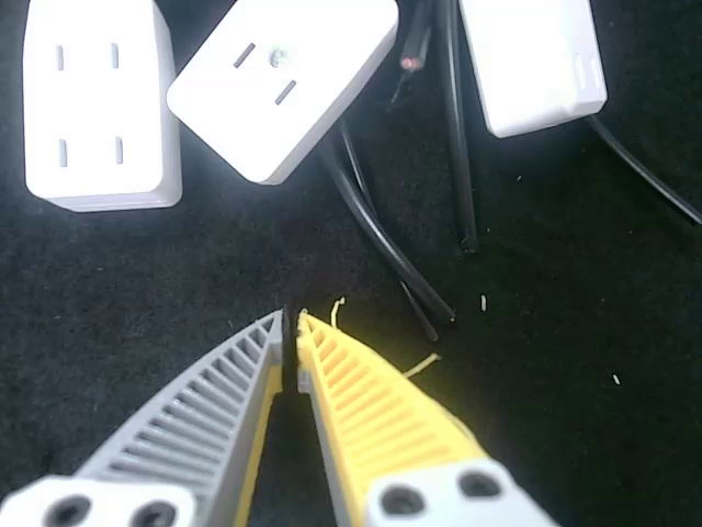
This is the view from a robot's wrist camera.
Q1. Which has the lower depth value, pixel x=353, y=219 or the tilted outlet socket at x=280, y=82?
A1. the tilted outlet socket at x=280, y=82

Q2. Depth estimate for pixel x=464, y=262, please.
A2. 5.6 inches

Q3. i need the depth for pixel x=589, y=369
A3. 5.6 inches

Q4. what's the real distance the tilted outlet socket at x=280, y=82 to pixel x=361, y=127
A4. 1.2 inches

